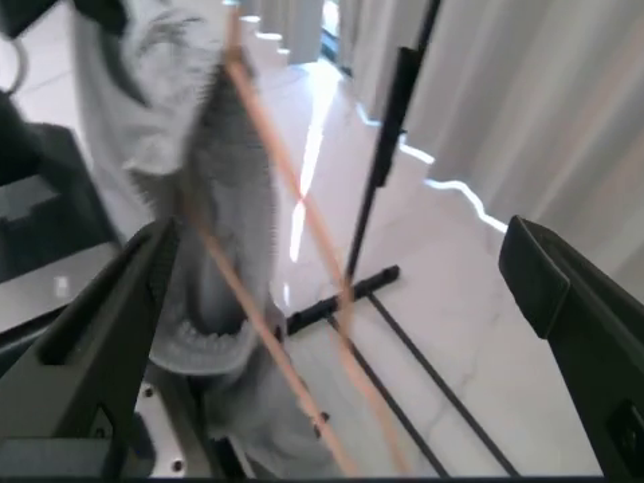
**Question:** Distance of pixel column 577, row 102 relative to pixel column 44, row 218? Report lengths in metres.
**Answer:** 1.234 metres

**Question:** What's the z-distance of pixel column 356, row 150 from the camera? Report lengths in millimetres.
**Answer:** 1712 millimetres

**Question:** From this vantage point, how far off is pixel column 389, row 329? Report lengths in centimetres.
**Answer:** 122.0 centimetres

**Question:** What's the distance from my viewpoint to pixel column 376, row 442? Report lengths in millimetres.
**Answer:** 1029 millimetres

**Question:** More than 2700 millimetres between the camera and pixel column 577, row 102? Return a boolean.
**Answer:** false

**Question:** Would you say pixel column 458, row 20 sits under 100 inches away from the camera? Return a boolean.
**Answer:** true

